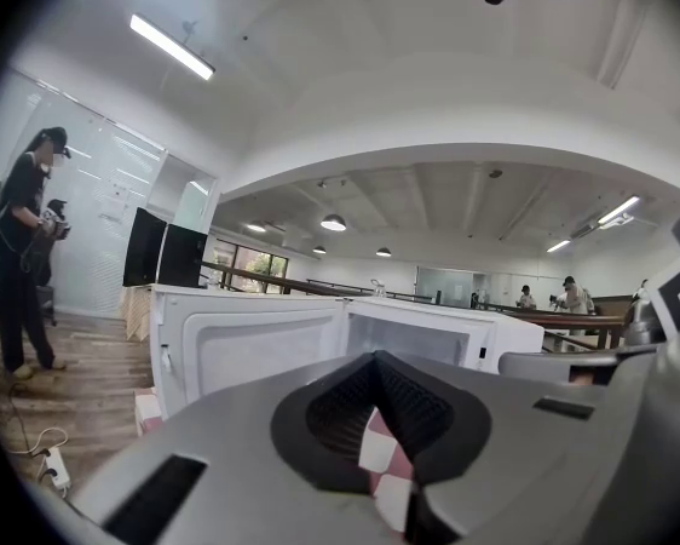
the spot at column 275, row 166 depth estimate:
1.98 metres.
measured depth of the spot at column 259, row 135:
2.43 metres.
which nearer the spot at column 398, row 317 vs the spot at column 306, row 138:
The spot at column 398, row 317.
the spot at column 489, row 165 camera depth:
1.80 metres.
extra camera distance the spot at column 231, row 176 compared to the spot at column 232, row 309:
2.44 metres.
